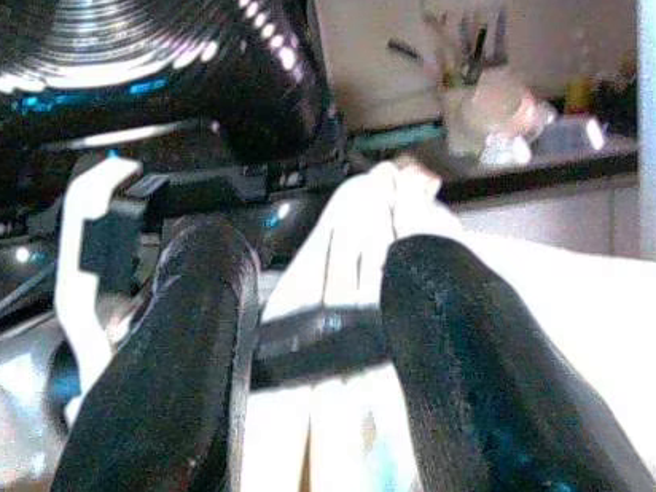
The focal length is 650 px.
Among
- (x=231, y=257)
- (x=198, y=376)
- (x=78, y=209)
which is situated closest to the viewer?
(x=198, y=376)

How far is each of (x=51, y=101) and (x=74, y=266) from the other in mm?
530

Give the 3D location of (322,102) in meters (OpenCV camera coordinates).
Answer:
(-0.008, -0.171, 0.758)

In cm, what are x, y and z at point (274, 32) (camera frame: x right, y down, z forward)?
(-6.1, -24.3, 71.4)

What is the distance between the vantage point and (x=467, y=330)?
7.5 cm

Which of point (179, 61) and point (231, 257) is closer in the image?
point (231, 257)

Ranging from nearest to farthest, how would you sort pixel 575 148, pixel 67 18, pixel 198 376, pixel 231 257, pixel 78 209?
pixel 198 376 < pixel 231 257 < pixel 78 209 < pixel 67 18 < pixel 575 148

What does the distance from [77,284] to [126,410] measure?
0.179 m

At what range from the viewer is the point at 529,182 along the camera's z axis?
110.9 cm

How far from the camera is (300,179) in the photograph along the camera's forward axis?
0.775m

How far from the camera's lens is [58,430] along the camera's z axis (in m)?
0.245

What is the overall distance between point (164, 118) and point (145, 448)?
0.695m

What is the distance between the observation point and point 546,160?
1.135 m

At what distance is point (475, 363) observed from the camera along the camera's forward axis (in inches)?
2.81

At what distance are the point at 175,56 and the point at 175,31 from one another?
0.093ft

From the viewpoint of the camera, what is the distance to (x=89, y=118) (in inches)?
27.44

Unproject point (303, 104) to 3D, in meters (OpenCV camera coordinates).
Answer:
(-0.030, -0.168, 0.752)

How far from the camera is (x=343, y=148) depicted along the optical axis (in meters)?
0.775

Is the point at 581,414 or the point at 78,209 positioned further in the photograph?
the point at 78,209

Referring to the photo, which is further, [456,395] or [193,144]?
[193,144]

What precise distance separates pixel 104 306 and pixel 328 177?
0.565 metres

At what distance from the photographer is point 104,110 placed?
69.6cm
